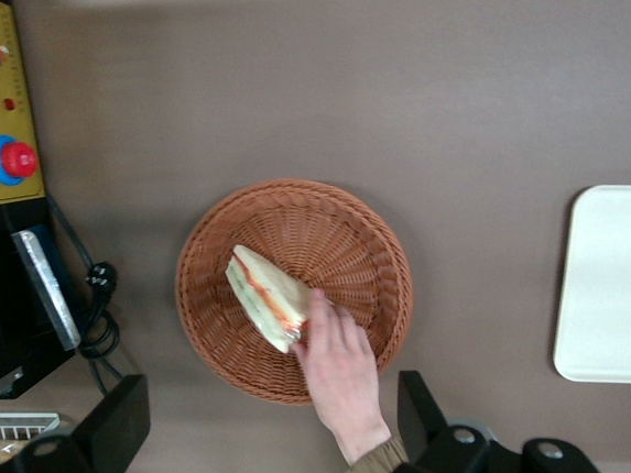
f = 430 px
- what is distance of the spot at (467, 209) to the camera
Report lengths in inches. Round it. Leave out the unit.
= 21
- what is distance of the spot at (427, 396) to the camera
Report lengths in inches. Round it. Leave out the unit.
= 5
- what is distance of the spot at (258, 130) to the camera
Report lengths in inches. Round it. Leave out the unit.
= 22
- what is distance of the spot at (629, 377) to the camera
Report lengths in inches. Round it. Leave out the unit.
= 22
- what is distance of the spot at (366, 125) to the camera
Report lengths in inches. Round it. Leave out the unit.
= 21
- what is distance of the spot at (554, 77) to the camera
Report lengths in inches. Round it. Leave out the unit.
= 20
